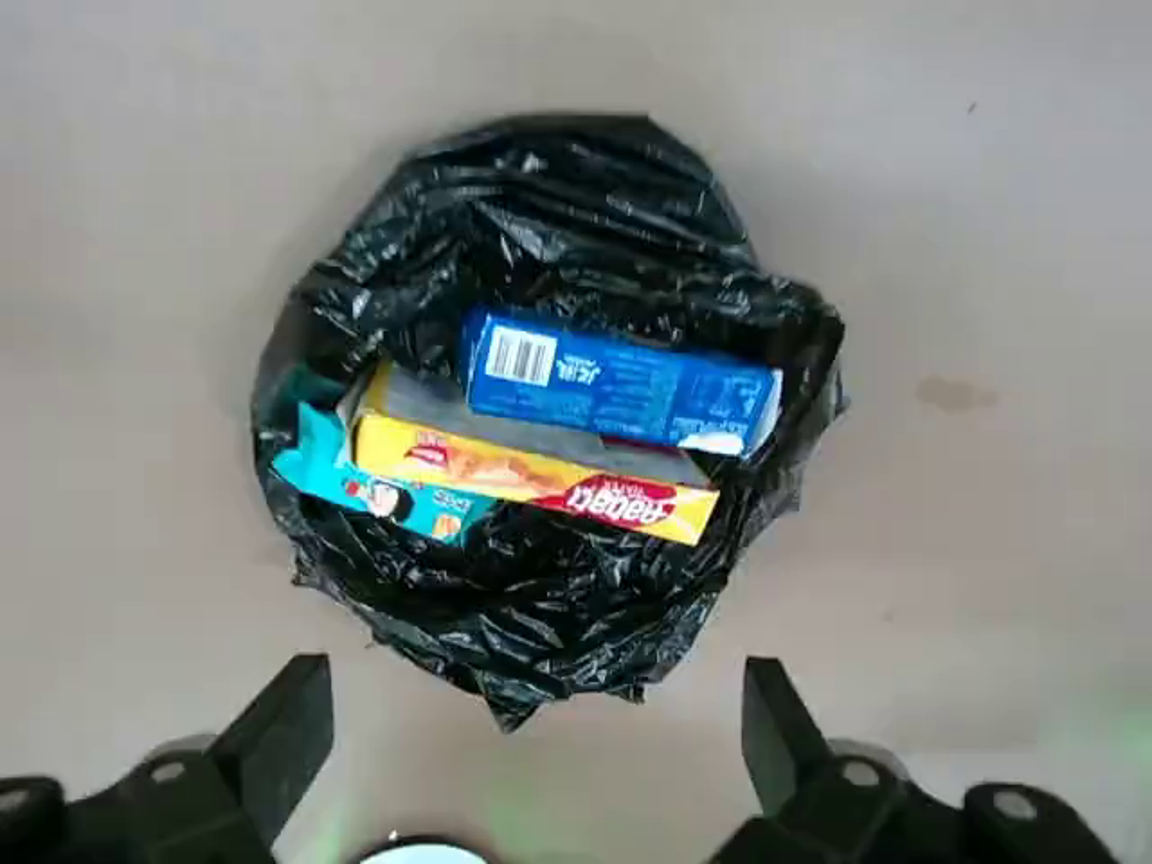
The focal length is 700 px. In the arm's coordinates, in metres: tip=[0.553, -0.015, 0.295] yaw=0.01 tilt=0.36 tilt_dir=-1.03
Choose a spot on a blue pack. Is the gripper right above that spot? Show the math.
Blue pack: pixel (530, 369)
Spot straight below the gripper: (484, 351)
Offset right in the image: about 0.023 m
Offset up in the image: about -0.012 m
Image right, in the arm's axes = (cos(yaw), sin(yaw)) = (cos(0.01), sin(0.01)) = (1.000, 0.010)
Image up, in the arm's axes = (-sin(yaw), cos(yaw)) = (-0.010, 1.000)
Move = offset right * image right + offset up * image up = 0.023 * (1.000, 0.010) + (-0.012) * (-0.010, 1.000) = (0.023, -0.012) m
Goal = tip + move = (0.553, -0.015) + (0.023, -0.012) = (0.576, -0.027) m
Distance to move = sqrt(0.023^2 + (-0.012)^2) = 0.026 m
Lined up (within 0.02 m)? 0.026 >= 0.02, so no
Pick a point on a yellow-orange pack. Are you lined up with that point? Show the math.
Yellow-orange pack: pixel (418, 432)
Spot straight below the gripper: (484, 351)
Offset right in the image: about -0.037 m
Offset up in the image: about -0.032 m
Image right, in the arm's axes = (cos(yaw), sin(yaw)) = (cos(0.01), sin(0.01)) = (1.000, 0.010)
Image up, in the arm's axes = (-sin(yaw), cos(yaw)) = (-0.010, 1.000)
Move = offset right * image right + offset up * image up = -0.037 * (1.000, 0.010) + (-0.032) * (-0.010, 1.000) = (-0.037, -0.032) m
Goal = tip + move = (0.553, -0.015) + (-0.037, -0.032) = (0.516, -0.047) m
Distance to move = sqrt((-0.037)^2 + (-0.032)^2) = 0.049 m
Lined up (within 0.02 m)? 0.049 >= 0.02, so no
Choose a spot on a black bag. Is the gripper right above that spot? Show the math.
Black bag: pixel (594, 224)
Spot straight below the gripper: (484, 351)
Offset right in the image: about 0.065 m
Offset up in the image: about 0.058 m
Image right, in the arm's axes = (cos(yaw), sin(yaw)) = (cos(0.01), sin(0.01)) = (1.000, 0.010)
Image up, in the arm's axes = (-sin(yaw), cos(yaw)) = (-0.010, 1.000)
Move = offset right * image right + offset up * image up = 0.065 * (1.000, 0.010) + 0.058 * (-0.010, 1.000) = (0.064, 0.059) m
Goal = tip + move = (0.553, -0.015) + (0.064, 0.059) = (0.617, 0.044) m
Distance to move = sqrt(0.064^2 + 0.059^2) = 0.087 m
Lined up (within 0.02 m)? 0.087 >= 0.02, so no
